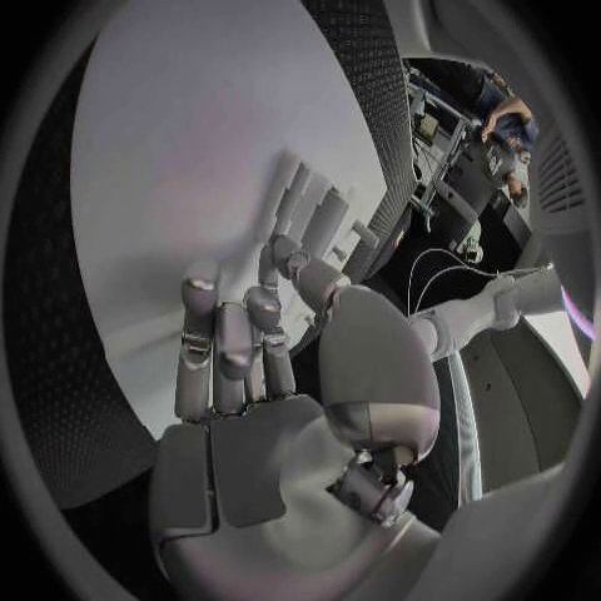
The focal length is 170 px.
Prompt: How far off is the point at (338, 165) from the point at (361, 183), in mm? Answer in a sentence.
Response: The real-world distance between the point at (361, 183) and the point at (338, 165) is approximately 67 mm.

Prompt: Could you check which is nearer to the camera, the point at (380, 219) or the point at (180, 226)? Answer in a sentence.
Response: Of the point at (380, 219) and the point at (180, 226), the camera is closer to the point at (180, 226).

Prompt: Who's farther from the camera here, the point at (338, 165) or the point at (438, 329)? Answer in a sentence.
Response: Comparing the point at (338, 165) with the point at (438, 329), the object at greater depth is the point at (438, 329).

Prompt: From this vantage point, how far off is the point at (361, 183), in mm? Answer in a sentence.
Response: From the lens, the point at (361, 183) is about 185 mm away.

